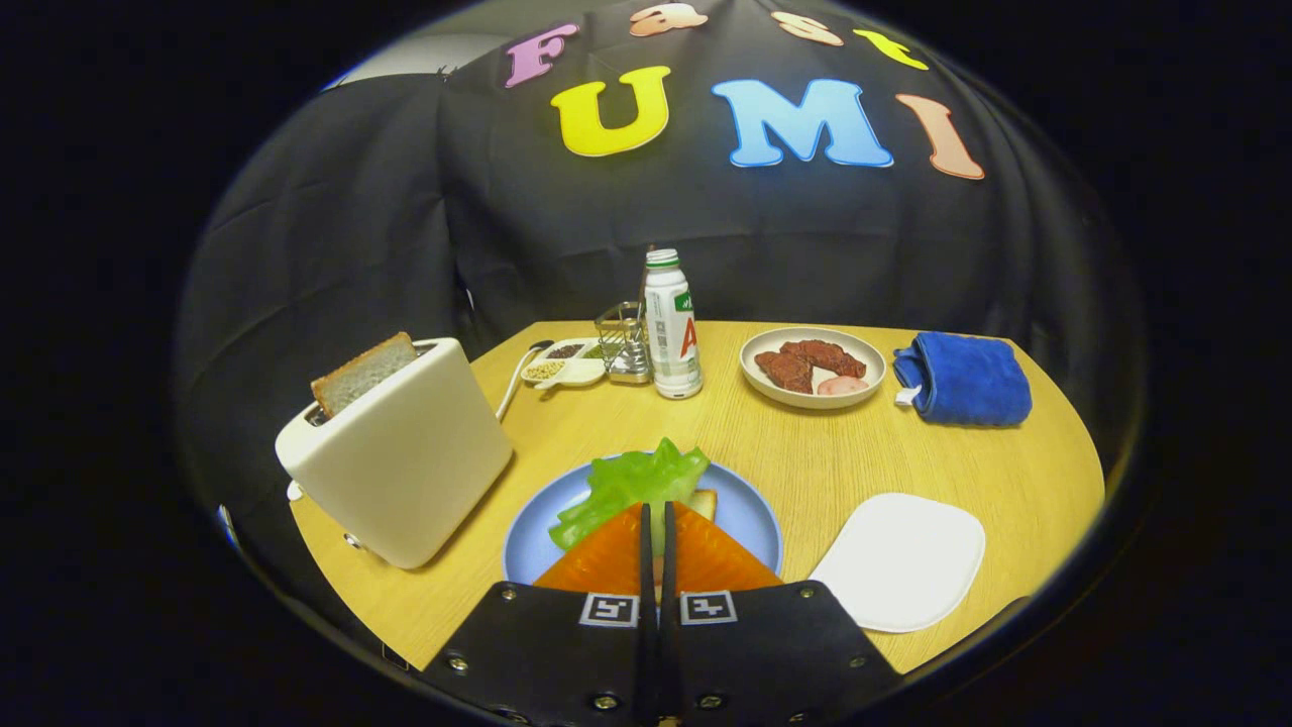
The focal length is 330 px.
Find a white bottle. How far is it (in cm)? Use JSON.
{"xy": [671, 328], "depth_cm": 38.6}
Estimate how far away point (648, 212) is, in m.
0.667
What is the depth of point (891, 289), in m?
0.580
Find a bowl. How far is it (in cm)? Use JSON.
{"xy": [813, 366], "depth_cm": 44.5}
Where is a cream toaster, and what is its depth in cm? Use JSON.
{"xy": [399, 459], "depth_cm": 19.7}
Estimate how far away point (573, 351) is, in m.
0.593
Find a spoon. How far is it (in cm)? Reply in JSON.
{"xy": [516, 376], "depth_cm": 50.9}
